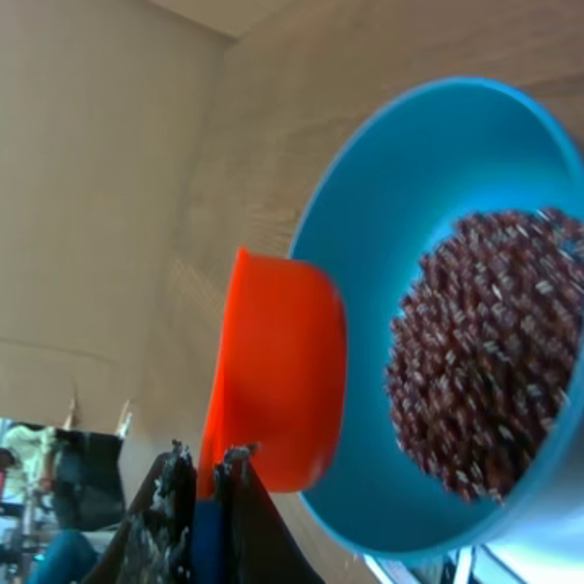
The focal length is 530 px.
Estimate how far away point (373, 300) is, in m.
0.275
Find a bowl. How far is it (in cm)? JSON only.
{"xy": [463, 151], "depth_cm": 21.5}
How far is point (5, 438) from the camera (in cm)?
310.7
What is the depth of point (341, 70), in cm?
49.2
